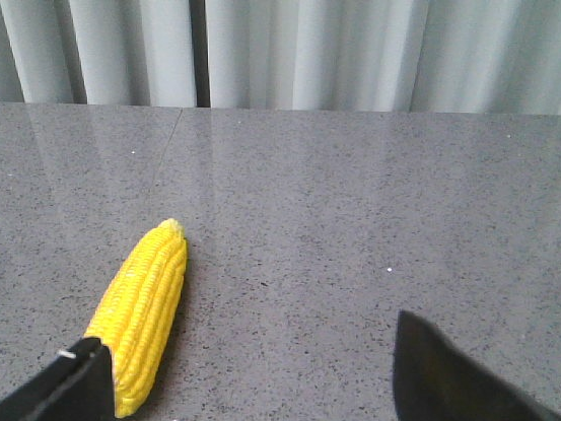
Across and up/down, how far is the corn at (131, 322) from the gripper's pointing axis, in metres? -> It's 0.075 m left and 0.088 m down.
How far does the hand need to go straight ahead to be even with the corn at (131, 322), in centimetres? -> About 16.9 cm along the axis.
